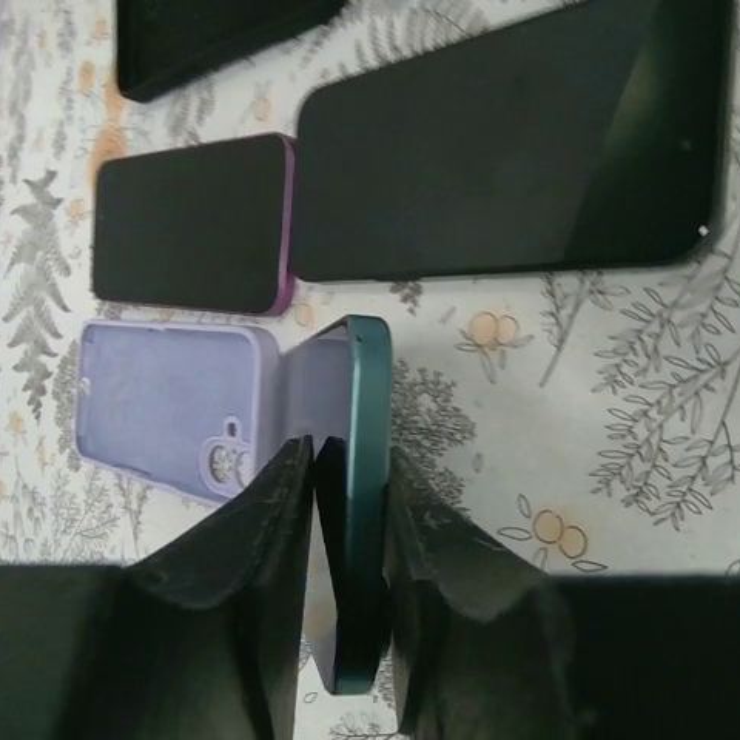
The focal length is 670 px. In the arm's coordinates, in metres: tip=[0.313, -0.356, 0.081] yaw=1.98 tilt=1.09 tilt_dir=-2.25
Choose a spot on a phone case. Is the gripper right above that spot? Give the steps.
Phone case: at (179, 37)
Where the gripper would land: (498, 445)
Offset right in the picture ≈ -0.154 m
Offset up in the picture ≈ 0.177 m
Picture right, in the arm's axes = (cos(yaw), sin(yaw)) = (cos(1.98), sin(1.98)) = (-0.398, 0.917)
Picture up, in the arm's axes = (-sin(yaw), cos(yaw)) = (-0.917, -0.398)
Move = offset right × picture right + offset up × picture up = -0.154 × (-0.398, 0.917) + 0.177 × (-0.917, -0.398) = (-0.101, -0.212) m
New position = tip + move = (0.313, -0.356) + (-0.101, -0.212) = (0.212, -0.568) m
Distance to move = √((-0.101)² + (-0.212)²) = 0.235 m
Lined up (within 0.02 m)? 0.235 ≥ 0.02, so no
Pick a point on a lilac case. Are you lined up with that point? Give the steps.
Lilac case: at (179, 400)
Where the gripper would land: (498, 445)
Offset right in the picture ≈ -0.164 m
Offset up in the picture ≈ 0.013 m
Picture right, in the arm's axes = (cos(yaw), sin(yaw)) = (cos(1.98), sin(1.98)) = (-0.398, 0.917)
Picture up, in the arm's axes = (-sin(yaw), cos(yaw)) = (-0.917, -0.398)
Move = offset right × picture right + offset up × picture up = -0.164 × (-0.398, 0.917) + 0.013 × (-0.917, -0.398) = (0.053, -0.156) m
New position = tip + move = (0.313, -0.356) + (0.053, -0.156) = (0.366, -0.512) m
Distance to move = √(0.053² + (-0.156)²) = 0.165 m
Lined up (within 0.02 m)? 0.165 ≥ 0.02, so no
